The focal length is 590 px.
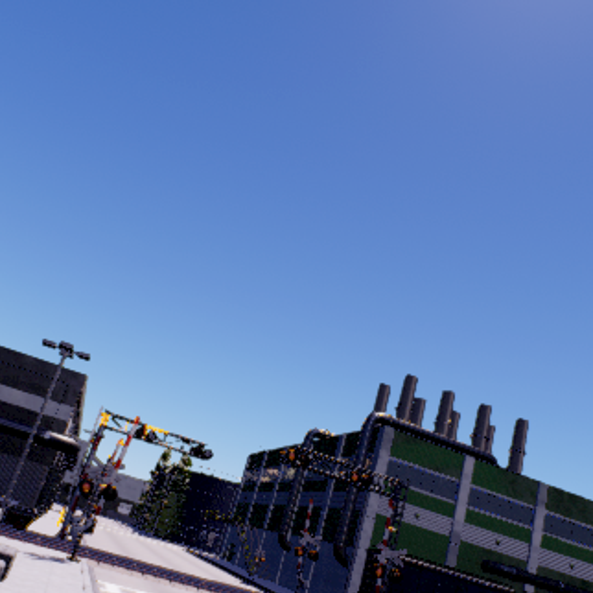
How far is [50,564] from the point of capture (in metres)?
23.3

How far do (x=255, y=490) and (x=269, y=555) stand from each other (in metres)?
13.8

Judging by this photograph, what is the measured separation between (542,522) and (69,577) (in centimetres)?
4289

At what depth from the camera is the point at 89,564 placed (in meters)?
28.7

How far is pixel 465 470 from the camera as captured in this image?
48.9 m

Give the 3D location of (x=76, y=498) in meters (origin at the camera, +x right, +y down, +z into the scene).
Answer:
(-14.47, 13.51, 37.01)

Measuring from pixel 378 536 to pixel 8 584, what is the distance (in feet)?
111

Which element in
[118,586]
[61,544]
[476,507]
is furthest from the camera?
[476,507]

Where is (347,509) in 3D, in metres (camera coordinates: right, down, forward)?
(4.05, 17.31, 45.24)

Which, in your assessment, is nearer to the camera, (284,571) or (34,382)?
(34,382)

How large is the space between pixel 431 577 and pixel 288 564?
64.5 feet

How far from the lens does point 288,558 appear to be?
182 ft

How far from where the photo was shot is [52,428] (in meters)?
38.9

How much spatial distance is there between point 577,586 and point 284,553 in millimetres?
27057

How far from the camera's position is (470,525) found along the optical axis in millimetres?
47709

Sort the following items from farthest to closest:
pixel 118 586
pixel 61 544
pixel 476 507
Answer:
pixel 476 507
pixel 61 544
pixel 118 586

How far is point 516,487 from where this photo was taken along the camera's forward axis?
5047 cm

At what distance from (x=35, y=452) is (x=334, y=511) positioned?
25691 millimetres

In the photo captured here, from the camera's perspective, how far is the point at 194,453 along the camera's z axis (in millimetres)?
39994

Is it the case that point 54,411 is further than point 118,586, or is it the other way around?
point 54,411

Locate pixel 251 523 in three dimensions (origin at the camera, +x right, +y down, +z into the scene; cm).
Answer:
(-566, 2904, 7065)

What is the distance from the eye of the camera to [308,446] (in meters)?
59.9

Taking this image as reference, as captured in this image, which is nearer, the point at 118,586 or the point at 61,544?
the point at 118,586
